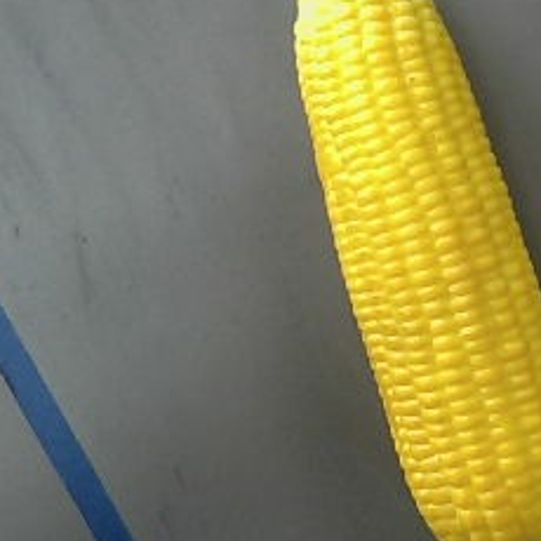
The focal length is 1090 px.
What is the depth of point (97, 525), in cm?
32.1
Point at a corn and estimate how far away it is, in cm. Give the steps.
Pixel: (466, 356)
Endpoints: (336, 237), (504, 185)
Apparent size = sqrt((504 - 336)^2 + (237 - 185)^2) = 176 px
Physical size ≈ 4.5 cm
Depth = focal length * physical size / apparent size = 1090 * 4.5 / 176 = 27.9 cm
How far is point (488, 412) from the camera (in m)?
0.272
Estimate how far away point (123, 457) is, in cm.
31.8
